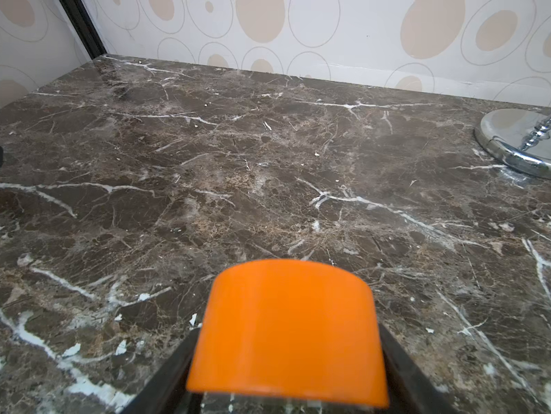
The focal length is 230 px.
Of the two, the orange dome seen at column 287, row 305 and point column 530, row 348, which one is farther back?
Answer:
point column 530, row 348
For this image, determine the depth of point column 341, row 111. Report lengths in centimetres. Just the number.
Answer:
41.3
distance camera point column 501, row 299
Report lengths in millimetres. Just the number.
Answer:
208
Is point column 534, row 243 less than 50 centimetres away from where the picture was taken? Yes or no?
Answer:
yes
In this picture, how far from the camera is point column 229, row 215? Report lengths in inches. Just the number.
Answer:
10.9
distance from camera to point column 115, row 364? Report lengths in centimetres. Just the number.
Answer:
19.1
